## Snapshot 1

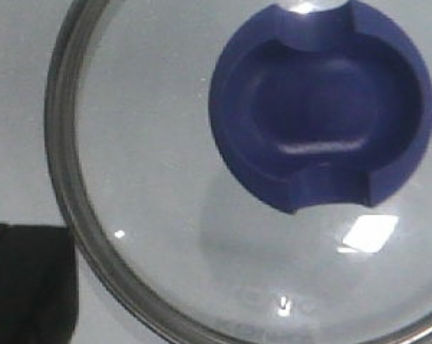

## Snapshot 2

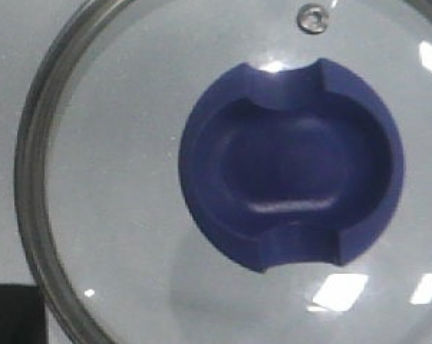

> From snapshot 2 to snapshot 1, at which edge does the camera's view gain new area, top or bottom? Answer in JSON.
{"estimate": "bottom"}
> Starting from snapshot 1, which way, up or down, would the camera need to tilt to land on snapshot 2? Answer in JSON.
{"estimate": "up"}
